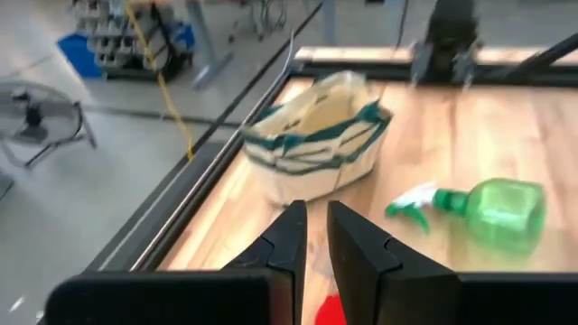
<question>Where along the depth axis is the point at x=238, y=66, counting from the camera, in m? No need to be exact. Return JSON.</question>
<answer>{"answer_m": 2.9}</answer>
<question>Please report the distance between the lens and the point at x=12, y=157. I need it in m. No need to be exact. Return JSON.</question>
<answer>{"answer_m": 2.2}</answer>
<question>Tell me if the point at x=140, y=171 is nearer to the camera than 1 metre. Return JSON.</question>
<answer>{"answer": false}</answer>
